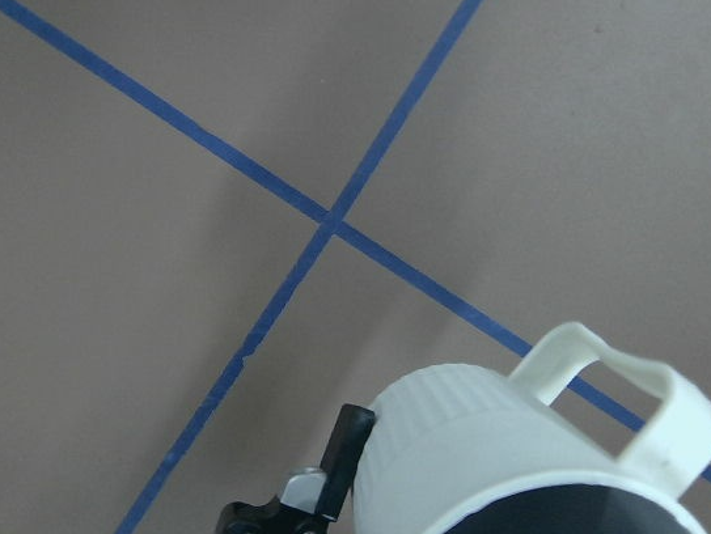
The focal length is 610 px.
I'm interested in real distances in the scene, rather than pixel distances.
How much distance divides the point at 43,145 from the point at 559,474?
1.131 ft

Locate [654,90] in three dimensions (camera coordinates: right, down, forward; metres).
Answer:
(0.184, -0.109, 0.387)

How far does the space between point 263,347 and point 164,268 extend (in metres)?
0.08

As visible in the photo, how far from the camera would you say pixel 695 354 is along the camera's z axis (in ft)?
1.33

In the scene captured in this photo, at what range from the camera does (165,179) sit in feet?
1.22

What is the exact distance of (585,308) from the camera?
397 mm

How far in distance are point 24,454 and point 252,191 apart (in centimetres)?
22.3

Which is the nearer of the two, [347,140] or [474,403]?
[474,403]

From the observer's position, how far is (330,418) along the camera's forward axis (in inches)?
15.40

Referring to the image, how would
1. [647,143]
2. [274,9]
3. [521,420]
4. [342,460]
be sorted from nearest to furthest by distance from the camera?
[521,420] → [342,460] → [274,9] → [647,143]

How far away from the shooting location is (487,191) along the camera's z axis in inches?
15.19

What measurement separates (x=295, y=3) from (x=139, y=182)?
143 mm

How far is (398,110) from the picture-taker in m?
0.38

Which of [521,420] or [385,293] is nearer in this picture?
[521,420]

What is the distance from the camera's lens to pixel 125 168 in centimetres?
36.8

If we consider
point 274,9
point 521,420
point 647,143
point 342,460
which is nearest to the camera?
point 521,420

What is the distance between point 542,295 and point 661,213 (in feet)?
0.30

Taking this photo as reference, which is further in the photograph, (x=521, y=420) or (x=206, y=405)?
(x=206, y=405)

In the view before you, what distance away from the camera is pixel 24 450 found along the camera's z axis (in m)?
0.38

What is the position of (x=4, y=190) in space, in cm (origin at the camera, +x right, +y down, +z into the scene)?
(-21.3, -4.7, 36.4)

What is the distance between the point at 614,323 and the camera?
0.40 metres

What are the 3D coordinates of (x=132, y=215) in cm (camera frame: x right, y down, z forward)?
(-13.7, -3.2, 37.1)

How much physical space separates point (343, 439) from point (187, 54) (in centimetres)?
26.8
